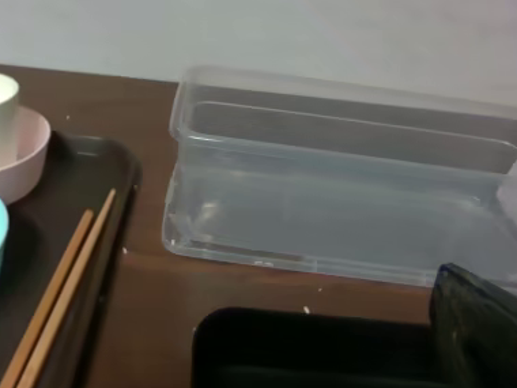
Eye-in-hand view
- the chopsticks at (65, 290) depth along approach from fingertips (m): 0.153
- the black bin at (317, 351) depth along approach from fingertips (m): 0.112
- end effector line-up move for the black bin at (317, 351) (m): right 0.065, down 0.145
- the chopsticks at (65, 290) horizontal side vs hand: left
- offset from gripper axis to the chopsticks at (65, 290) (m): left 0.093, down 0.137
